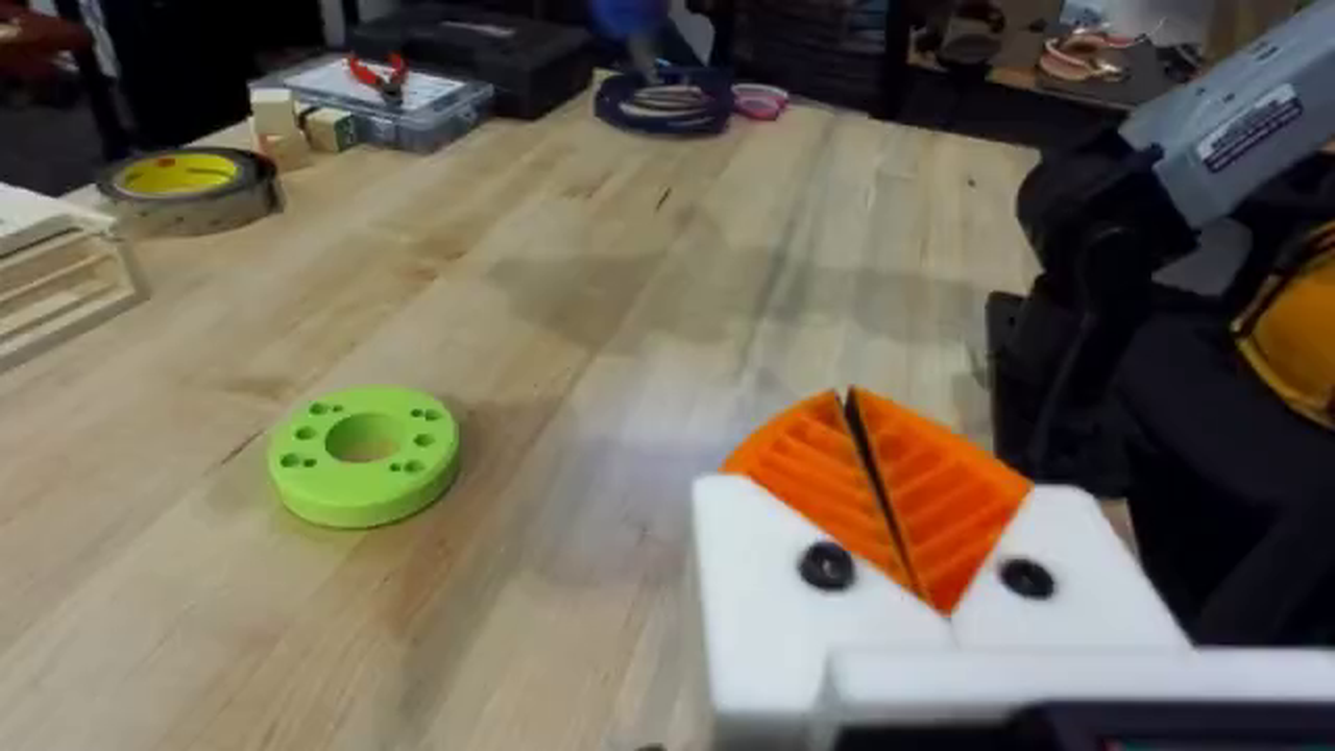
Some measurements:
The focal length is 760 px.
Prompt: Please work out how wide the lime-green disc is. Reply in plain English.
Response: About 8.7 centimeters, judging by the image.

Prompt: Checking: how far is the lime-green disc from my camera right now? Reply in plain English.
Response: About 39.1 centimeters from the camera.

